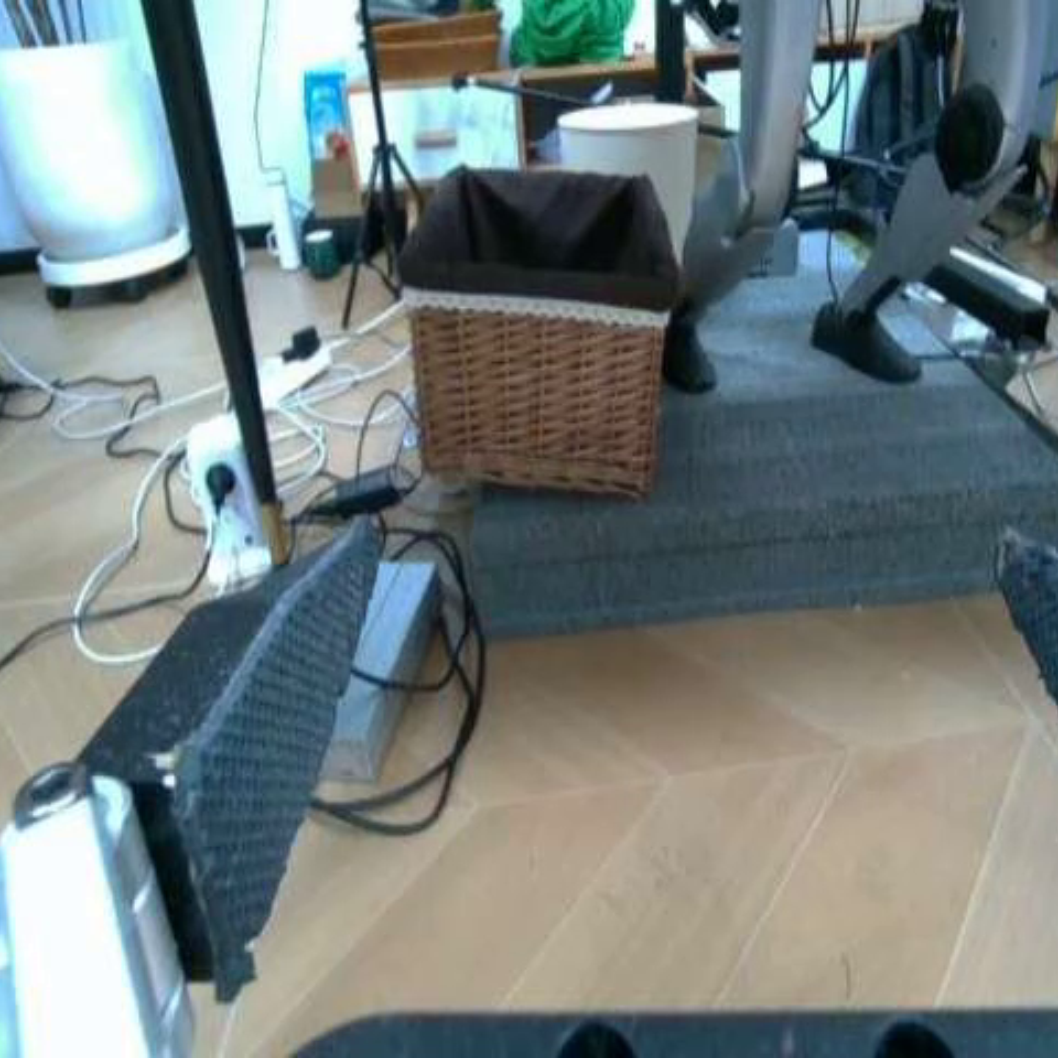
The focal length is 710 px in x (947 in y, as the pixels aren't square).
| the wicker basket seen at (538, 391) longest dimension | 29 centimeters |
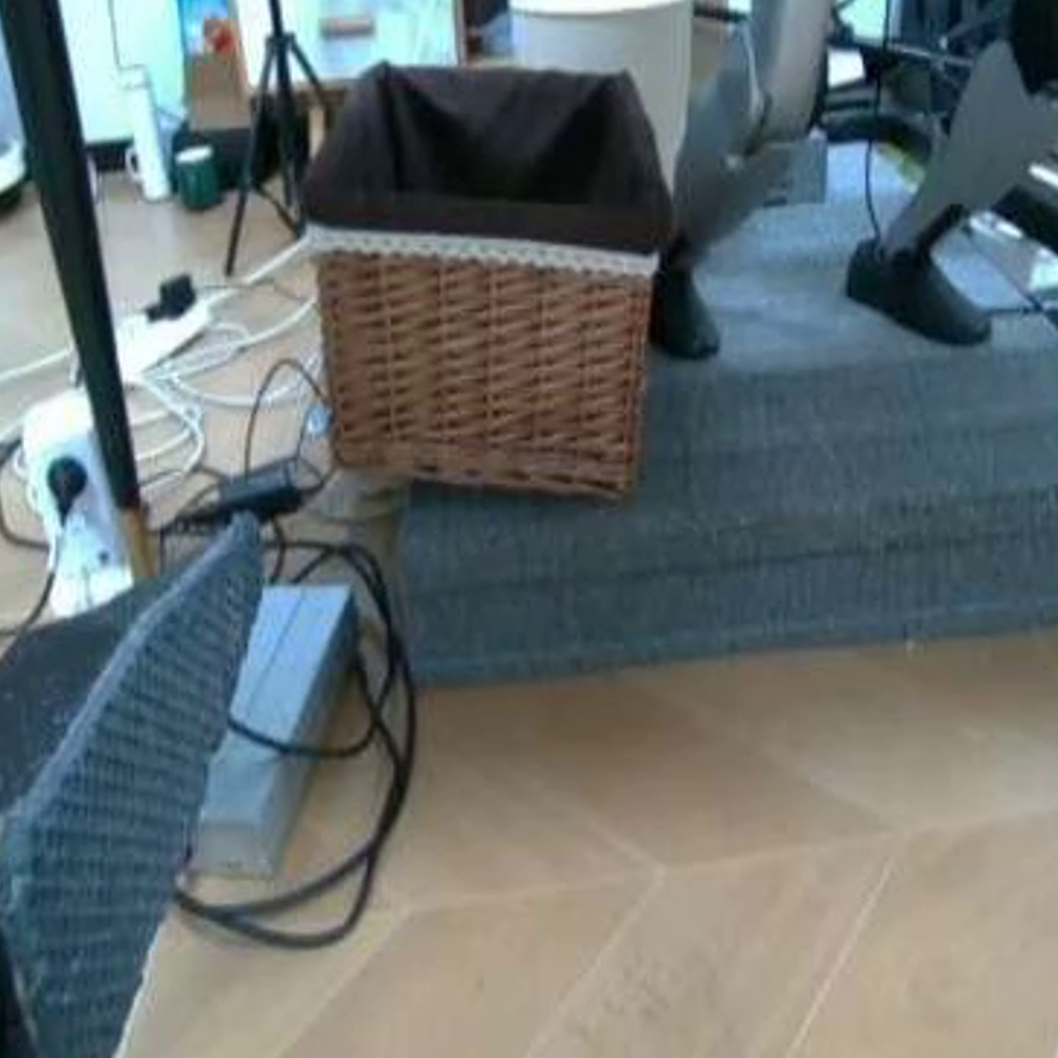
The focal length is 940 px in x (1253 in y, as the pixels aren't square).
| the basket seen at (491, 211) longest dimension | 45 centimeters |
